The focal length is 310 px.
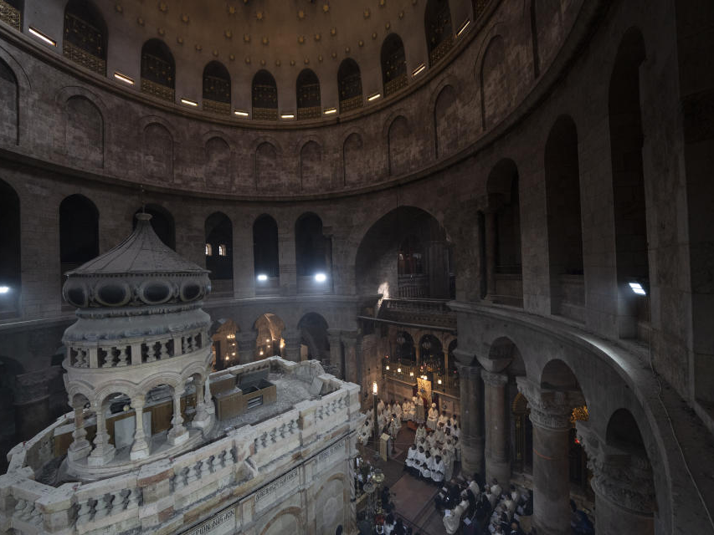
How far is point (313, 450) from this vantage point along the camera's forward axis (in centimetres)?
770

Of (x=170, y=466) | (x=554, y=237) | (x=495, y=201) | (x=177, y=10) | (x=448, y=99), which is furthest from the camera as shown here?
(x=177, y=10)

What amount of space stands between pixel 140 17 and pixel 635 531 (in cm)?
2426

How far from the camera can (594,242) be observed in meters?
5.76

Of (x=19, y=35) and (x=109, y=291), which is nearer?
(x=109, y=291)

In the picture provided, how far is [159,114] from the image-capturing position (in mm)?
15652

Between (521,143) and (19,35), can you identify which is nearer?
(521,143)

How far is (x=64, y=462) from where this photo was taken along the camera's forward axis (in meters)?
6.47

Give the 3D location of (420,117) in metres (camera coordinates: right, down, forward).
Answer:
(2.91, -6.89, 14.43)

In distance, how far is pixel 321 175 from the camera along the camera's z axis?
18088 millimetres

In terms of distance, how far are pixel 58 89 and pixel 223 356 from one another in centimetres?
1673

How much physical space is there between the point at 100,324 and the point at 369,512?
32.2 feet

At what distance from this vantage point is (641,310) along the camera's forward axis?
4969 millimetres

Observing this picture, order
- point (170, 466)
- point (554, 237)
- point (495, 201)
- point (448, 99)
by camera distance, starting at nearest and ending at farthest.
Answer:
point (170, 466) → point (554, 237) → point (495, 201) → point (448, 99)

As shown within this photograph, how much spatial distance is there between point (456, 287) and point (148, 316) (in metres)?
10.4

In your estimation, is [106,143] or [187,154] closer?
[106,143]

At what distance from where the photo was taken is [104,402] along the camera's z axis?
20.7 feet

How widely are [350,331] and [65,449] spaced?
39.7ft

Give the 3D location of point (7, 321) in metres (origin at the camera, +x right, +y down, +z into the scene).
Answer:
(-12.19, 1.88, 10.95)

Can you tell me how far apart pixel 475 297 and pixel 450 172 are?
16.7ft

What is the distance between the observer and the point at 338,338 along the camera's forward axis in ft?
58.7

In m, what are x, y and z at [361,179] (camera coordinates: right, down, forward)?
(0.22, -4.80, 17.11)

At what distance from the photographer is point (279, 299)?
17696 millimetres
